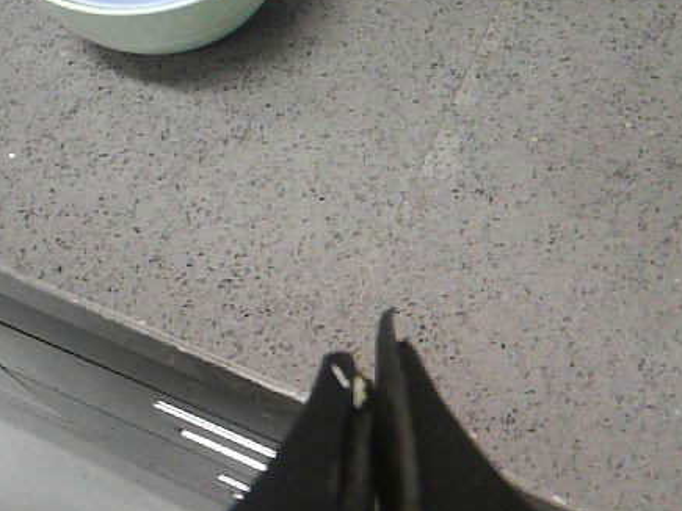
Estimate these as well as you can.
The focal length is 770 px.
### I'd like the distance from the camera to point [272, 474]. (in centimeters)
8.2

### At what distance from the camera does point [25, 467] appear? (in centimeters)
118.0

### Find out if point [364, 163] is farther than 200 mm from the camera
Yes.

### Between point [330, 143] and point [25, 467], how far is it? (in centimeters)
101.3

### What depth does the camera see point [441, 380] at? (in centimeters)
29.9

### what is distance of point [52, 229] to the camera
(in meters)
0.339

